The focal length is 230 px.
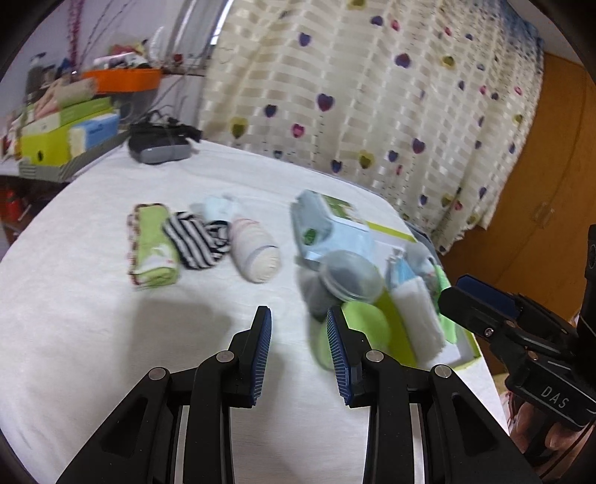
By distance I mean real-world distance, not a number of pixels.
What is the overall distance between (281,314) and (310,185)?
0.362 m

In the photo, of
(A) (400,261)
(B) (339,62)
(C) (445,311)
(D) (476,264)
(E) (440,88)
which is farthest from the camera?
(D) (476,264)

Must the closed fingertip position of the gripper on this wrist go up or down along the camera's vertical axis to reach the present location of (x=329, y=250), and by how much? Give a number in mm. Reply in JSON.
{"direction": "up", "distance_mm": 37}

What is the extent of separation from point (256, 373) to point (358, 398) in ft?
0.124

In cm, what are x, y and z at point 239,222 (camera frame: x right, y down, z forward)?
(-6.7, -3.5, 26.0)

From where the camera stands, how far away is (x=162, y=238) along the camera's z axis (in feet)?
0.661

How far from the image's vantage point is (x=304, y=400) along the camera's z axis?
169 mm

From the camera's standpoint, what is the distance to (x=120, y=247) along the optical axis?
0.213 meters

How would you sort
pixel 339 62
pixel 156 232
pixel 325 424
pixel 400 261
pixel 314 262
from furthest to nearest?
pixel 339 62
pixel 400 261
pixel 314 262
pixel 156 232
pixel 325 424

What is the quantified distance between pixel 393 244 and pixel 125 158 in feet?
1.954

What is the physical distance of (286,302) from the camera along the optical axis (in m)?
0.249

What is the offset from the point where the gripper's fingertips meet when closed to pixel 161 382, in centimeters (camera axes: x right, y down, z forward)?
(-4.6, 1.0, -7.1)

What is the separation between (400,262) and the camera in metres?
0.336

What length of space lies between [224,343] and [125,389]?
0.101 metres

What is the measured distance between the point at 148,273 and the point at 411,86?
34.94 inches

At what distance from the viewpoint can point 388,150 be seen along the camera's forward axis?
740mm

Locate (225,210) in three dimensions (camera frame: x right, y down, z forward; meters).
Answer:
(-0.088, -0.051, 0.266)

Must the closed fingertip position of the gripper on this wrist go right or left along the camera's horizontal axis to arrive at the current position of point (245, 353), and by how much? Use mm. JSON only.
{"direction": "left", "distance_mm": 20}

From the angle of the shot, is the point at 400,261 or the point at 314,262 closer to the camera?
the point at 314,262

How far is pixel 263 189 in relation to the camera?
1.400 ft

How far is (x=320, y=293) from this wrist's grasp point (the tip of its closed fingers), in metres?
0.101

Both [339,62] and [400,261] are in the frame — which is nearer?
[400,261]

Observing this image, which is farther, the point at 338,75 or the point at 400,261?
the point at 338,75

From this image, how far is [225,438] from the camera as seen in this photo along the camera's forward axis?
46 mm

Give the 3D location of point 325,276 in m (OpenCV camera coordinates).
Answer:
(0.027, 0.023, 0.219)

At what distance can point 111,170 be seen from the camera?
31.5cm

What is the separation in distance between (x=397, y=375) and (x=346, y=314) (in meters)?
0.118
